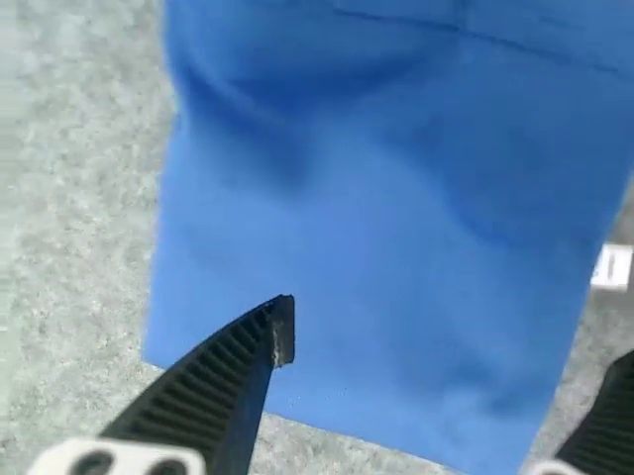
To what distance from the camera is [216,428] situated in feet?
0.275

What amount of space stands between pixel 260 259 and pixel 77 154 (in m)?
0.081

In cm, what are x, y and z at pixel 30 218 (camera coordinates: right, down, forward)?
(-12.3, -0.8, 18.6)

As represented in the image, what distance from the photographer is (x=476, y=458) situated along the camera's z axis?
19.5 centimetres

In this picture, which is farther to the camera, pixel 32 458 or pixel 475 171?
pixel 32 458

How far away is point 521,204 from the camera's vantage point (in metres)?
0.157

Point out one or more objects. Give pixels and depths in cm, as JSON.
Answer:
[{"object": "blue shirt", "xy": [376, 197], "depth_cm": 16.4}]

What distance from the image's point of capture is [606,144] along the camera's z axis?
0.482 feet

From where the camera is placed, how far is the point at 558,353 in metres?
0.174

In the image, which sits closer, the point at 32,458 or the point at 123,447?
the point at 123,447

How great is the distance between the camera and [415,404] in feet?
0.624

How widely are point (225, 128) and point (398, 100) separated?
2.47 inches

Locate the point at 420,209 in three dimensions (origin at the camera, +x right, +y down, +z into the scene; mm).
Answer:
(34, -10, 163)

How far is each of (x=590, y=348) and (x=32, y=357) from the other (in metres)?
0.243

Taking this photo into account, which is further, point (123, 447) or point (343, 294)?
point (343, 294)

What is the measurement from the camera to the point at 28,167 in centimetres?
17.9

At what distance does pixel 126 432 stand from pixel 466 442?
0.158 m

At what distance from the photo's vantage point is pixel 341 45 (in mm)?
149
